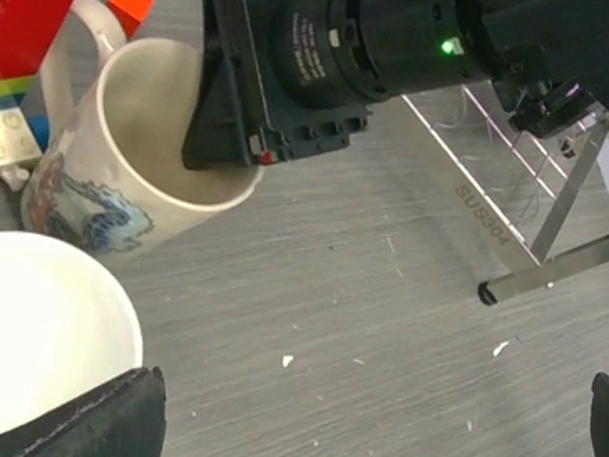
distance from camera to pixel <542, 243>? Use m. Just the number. 0.646
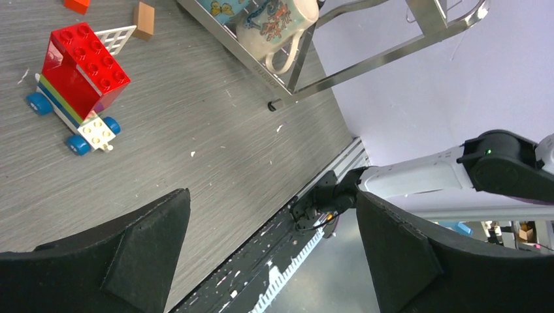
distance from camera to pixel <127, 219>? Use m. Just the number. 0.096
